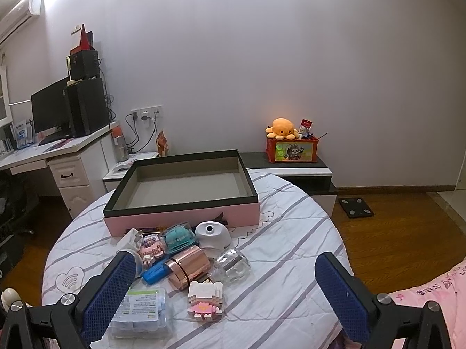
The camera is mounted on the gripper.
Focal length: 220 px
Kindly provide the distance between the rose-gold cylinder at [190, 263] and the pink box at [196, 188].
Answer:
25.4 cm
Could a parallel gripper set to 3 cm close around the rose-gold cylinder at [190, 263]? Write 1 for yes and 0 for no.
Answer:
0
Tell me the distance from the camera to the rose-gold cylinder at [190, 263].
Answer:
27.2 cm
